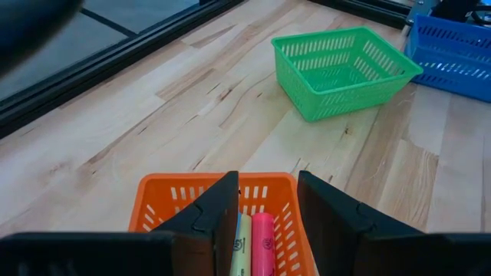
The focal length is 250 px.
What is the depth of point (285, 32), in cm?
43.9
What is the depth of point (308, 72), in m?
0.360
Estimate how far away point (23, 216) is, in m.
0.212
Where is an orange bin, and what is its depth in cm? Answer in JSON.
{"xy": [169, 191], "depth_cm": 18.8}
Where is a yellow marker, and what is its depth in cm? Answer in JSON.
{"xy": [241, 257], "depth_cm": 18.2}
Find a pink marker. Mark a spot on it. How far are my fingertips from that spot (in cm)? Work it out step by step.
Where the fingertips would meet: pixel (270, 183), depth ~ 11.0 cm
Pink marker: pixel (263, 225), depth ~ 19.8 cm
Ahead = object depth - fingertip depth = 19.8 - 11.0 = 8.8 cm
Right of the fingertips ~ 0.3 cm
Down from the fingertips ~ 4.8 cm
Straight-line distance = sqrt(ahead**2 + right**2 + down**2) = sqrt(8.8**2 + 0.3**2 + 4.8**2) = 10.0 cm
